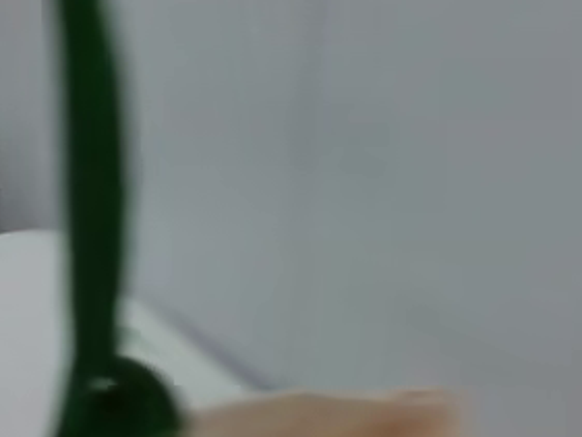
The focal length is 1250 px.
Give the depth of the surface at (547,139) relative to the camera.
419 mm from the camera.
I'd like to know the distance between the surface at (293,30) and the surface at (328,290).
Estimated: 114 mm.
Of the surface at (328,96) and the surface at (214,127), is the latter farther from the camera?
yes
The surface at (328,290) — depth?
Roughly 547 mm.
Compute the depth of the surface at (286,69) in camera coordinates.
It's about 545 mm away.
Where along the depth axis is the surface at (322,129), counting from the camera?
529 mm, roughly.
